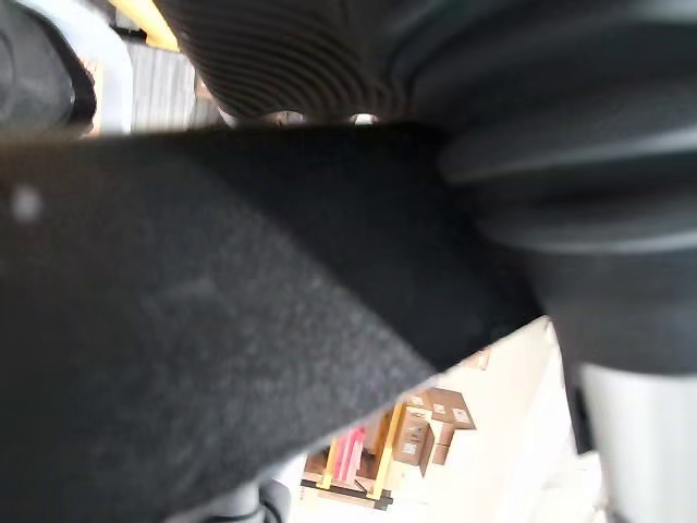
Tell me how far into the scene the point at x=269, y=45 sits, measured from the camera. No need to be exact. -> 6 cm.
Tell me how far into the scene the point at x=46, y=279 sits, measured from the camera. No need to be exact. -> 5 cm.
Tell me how far into the scene the point at x=194, y=142 sits, measured from the camera. No need to be exact. -> 6 cm.
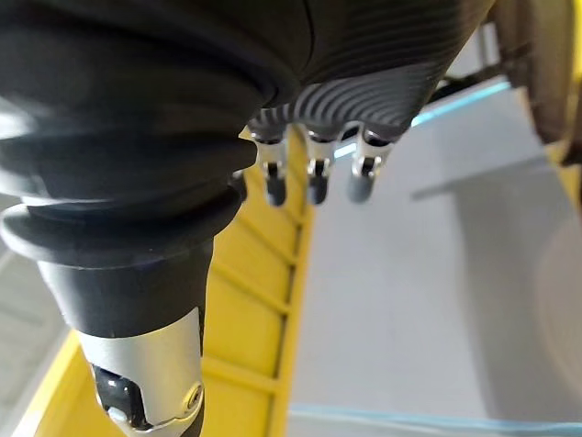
Tell me how far into the scene the point at x=494, y=386 sits, measured from the camera. No need to be exact. -> 67 cm.
Tell me how far into the scene the point at x=443, y=37 sits, measured from the camera. No need to be exact. -> 7 cm.
Tell me how far into the scene the point at x=460, y=283 sits, measured from the camera. No need to be exact. -> 86 cm.
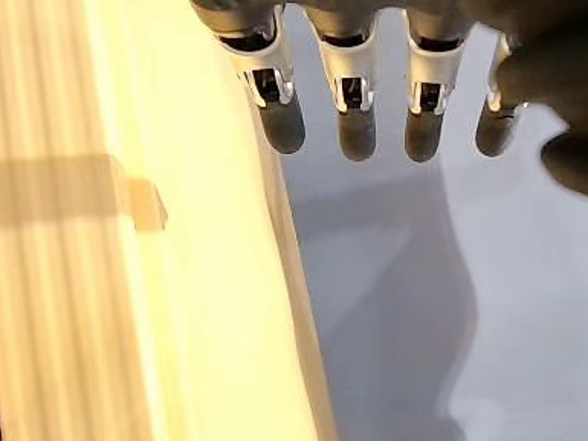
Tell me how far into the scene the point at x=150, y=125 sits, measured from the camera. No need to be exact. -> 18 cm.
Tell me how far into the scene the point at x=25, y=273 sits, measured from the camera. No need to be exact. -> 16 cm.
Tell me how far into the scene the point at x=269, y=103 sits, measured from the camera. No need to be exact. -> 14 cm.
